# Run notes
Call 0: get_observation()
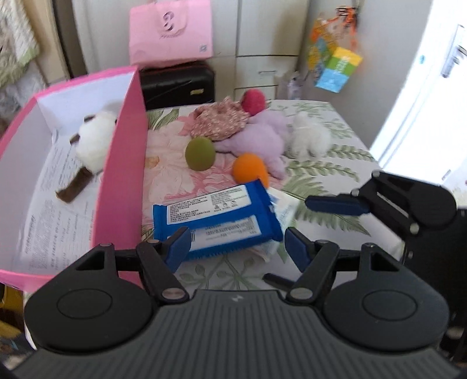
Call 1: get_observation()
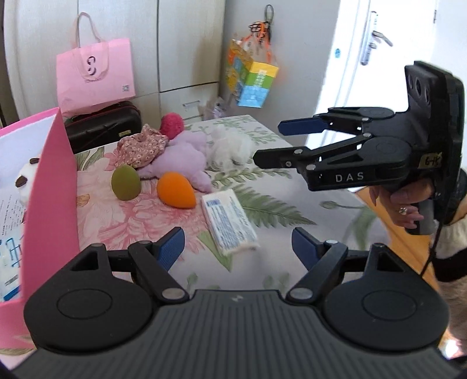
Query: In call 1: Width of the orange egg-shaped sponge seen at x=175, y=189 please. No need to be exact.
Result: ~5 centimeters
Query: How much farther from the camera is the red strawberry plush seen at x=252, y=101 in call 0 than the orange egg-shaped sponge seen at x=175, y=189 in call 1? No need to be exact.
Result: 8 centimeters
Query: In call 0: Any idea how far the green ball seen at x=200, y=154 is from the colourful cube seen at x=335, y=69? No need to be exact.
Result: ~65 centimeters
